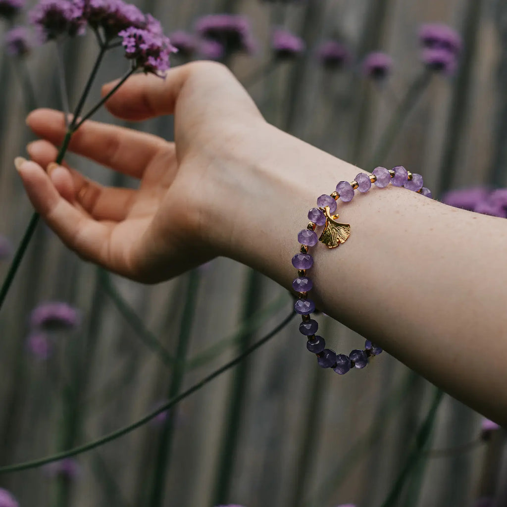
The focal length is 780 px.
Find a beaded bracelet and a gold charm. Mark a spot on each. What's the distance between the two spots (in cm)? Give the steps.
Beaded bracelet: at (333, 241), depth ≈ 28.5 cm
Gold charm: at (333, 230), depth ≈ 28.6 cm
Difference across the image ≈ 0.4 cm
Depth difference = 28.6 - 28.5 = 0.1 cm
Distance = √(difference across the image² + depth difference²) = √(0.4² + 0.1²) = 0.4 cm
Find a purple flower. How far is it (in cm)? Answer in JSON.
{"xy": [227, 32], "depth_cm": 45.9}
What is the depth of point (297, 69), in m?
0.54
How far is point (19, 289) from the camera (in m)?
0.58
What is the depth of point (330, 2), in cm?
53.8
